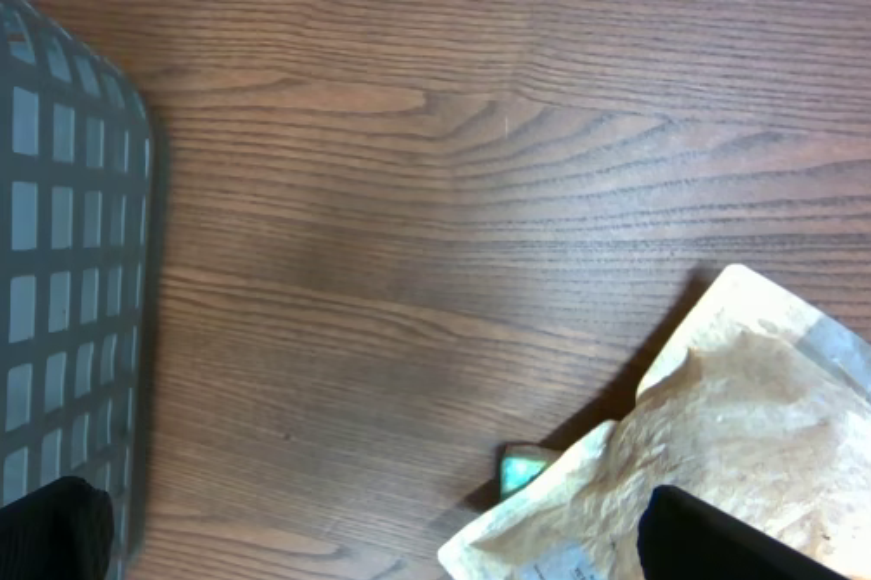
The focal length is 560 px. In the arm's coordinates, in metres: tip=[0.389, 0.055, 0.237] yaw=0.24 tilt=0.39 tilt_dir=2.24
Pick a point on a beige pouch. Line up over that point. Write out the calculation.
Beige pouch: at (757, 426)
Where the gripper would land: (437, 331)
Offset right in the picture ≈ 0.141 m
Offset up in the picture ≈ -0.026 m
Picture right, in the arm's axes = (cos(yaw), sin(yaw)) = (cos(0.24), sin(0.24)) = (0.971, 0.238)
Picture up, in the arm's axes = (-sin(yaw), cos(yaw)) = (-0.238, 0.971)
Move = offset right × picture right + offset up × picture up = 0.141 × (0.971, 0.238) + (-0.026) × (-0.238, 0.971) = (0.143, 0.008) m
New position = tip + move = (0.389, 0.055) + (0.143, 0.008) = (0.532, 0.063) m
Distance to move = √(0.143² + 0.008²) = 0.143 m
Lined up to begin with (within 0.02 m)? 0.143 ≥ 0.02, so no
